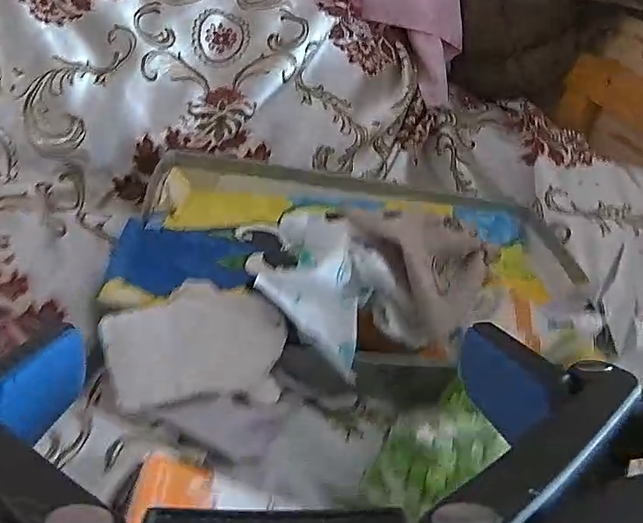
<question>Distance, the spot at (221, 111) to the spot at (167, 408) in millimetres?</question>
<answer>Looks like 347mm.</answer>
<question>How much larger is the depth of the spot at (476, 282) than that of the spot at (325, 302) in millimetres?</question>
<answer>89mm behind.</answer>
<question>What's the depth to the spot at (467, 443) in millimetres?</question>
<answer>About 327mm.</answer>
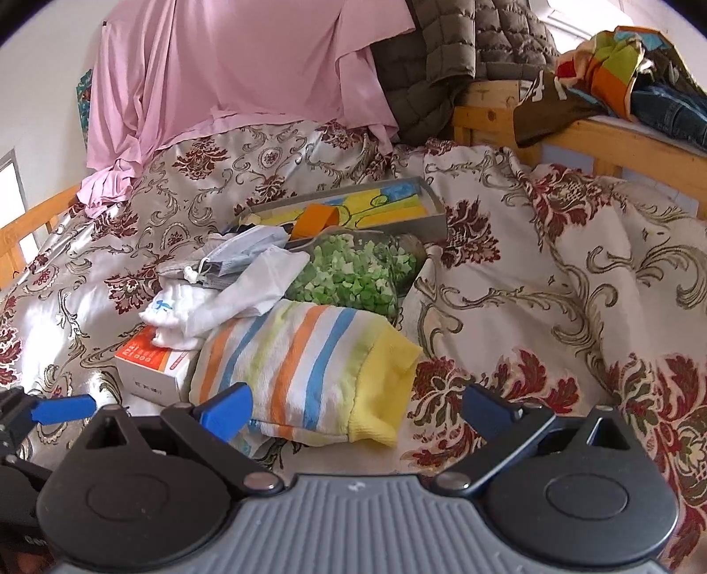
<question>Distance, the spot at (289, 254) to the spot at (297, 408) in millimetres?</question>
<answer>Looks like 153mm.</answer>
<question>How much larger is the depth of the spot at (381, 164) than that of the spot at (289, 254) in millimetres?</question>
<answer>429mm behind.</answer>
<question>What's the depth to the spot at (564, 307) in millimetres?</question>
<answer>About 279mm.</answer>
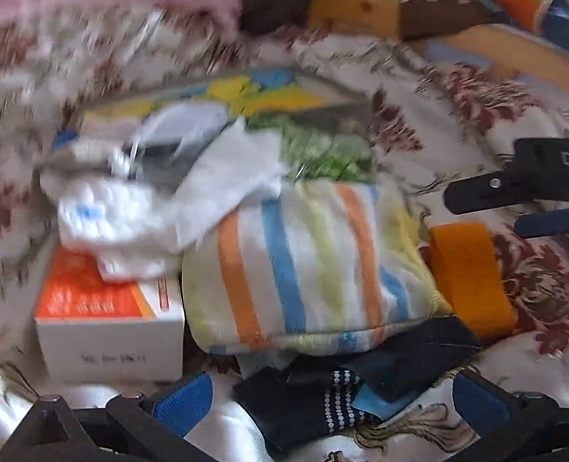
<question>Distance, the spot at (81, 241) to the spot at (423, 206) in millimetres?</question>
<answer>Looks like 291mm.</answer>
<question>How much larger is the depth of the spot at (92, 71) than that of the spot at (423, 206) in millimetres?</question>
<answer>184mm behind.</answer>
<question>What's the depth to the spot at (81, 241) in millimetres?</question>
<answer>About 168mm.</answer>
